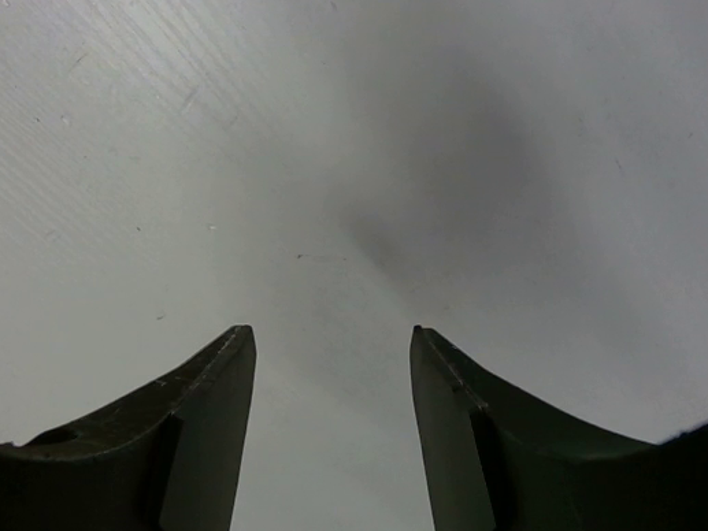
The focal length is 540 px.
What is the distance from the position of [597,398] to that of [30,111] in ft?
0.861

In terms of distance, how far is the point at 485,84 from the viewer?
0.177m

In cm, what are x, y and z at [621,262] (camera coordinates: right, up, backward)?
(10.4, 0.1, -21.4)

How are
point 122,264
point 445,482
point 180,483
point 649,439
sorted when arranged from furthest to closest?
point 649,439 > point 122,264 > point 445,482 > point 180,483

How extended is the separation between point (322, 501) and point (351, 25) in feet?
0.793

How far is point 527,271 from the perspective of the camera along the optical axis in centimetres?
21.6

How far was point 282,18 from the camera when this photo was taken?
6.50 inches

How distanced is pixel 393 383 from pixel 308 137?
121mm

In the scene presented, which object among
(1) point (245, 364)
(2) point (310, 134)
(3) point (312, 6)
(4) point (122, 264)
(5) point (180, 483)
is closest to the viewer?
(5) point (180, 483)

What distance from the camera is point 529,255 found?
21.2 cm

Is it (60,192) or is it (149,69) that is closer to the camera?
(149,69)

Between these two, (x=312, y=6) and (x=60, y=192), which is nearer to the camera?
(x=312, y=6)

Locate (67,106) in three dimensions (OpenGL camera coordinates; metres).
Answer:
(-0.098, 0.054, -0.178)

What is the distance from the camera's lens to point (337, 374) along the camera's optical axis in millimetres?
245

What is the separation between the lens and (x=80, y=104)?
0.178m

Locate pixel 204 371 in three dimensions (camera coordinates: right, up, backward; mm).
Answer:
(-29, -21, -105)

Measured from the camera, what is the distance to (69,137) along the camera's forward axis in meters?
0.184

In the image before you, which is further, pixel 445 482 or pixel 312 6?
pixel 312 6

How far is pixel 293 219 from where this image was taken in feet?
0.664

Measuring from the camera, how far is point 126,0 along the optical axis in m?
0.161

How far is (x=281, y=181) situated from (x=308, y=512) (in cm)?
20.0

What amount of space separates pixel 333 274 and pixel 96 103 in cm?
10.5

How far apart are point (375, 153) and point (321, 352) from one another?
94 millimetres
